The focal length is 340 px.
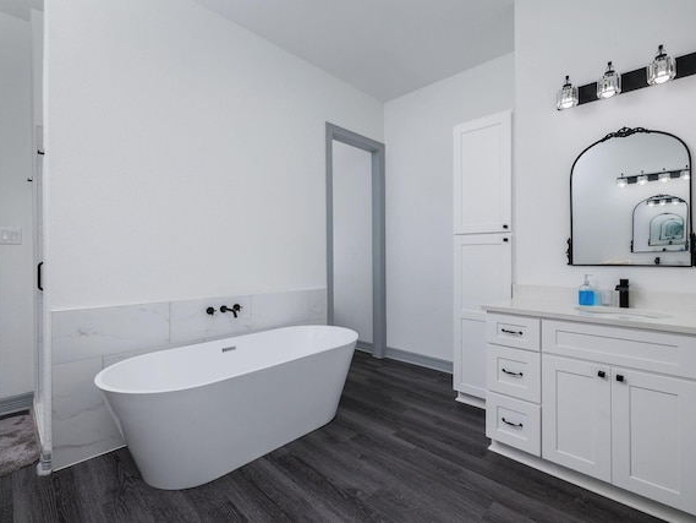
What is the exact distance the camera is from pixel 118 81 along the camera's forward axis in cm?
204

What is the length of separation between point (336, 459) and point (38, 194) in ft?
8.53

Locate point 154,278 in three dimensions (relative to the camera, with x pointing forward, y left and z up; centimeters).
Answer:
(217, 120, -11)

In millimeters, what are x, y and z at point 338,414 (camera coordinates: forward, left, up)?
(2432, 65, -1101)

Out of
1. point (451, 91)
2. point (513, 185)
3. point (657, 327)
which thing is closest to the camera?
point (657, 327)

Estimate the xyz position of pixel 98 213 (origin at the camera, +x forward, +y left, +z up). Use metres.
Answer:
(1.98, 1.41, 0.27)

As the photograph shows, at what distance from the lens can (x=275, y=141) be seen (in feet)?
9.12

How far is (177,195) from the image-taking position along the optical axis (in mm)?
2257

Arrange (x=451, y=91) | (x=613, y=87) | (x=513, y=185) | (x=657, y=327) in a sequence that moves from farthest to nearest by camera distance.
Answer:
(x=451, y=91)
(x=513, y=185)
(x=613, y=87)
(x=657, y=327)

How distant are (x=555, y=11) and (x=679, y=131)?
1.07m

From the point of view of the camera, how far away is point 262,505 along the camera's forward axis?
156cm

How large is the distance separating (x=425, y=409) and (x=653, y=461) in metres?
1.34

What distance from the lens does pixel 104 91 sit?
2000mm

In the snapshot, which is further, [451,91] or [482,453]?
[451,91]

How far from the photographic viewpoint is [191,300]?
231cm

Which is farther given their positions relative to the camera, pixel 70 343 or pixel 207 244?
pixel 207 244

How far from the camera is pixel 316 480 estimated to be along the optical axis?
5.65 feet

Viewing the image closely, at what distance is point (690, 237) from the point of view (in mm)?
1642

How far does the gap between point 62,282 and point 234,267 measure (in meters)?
0.95

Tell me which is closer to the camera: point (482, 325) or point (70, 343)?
point (70, 343)

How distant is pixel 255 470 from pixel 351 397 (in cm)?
105

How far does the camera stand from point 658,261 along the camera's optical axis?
1740mm

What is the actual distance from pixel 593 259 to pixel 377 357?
93.9 inches
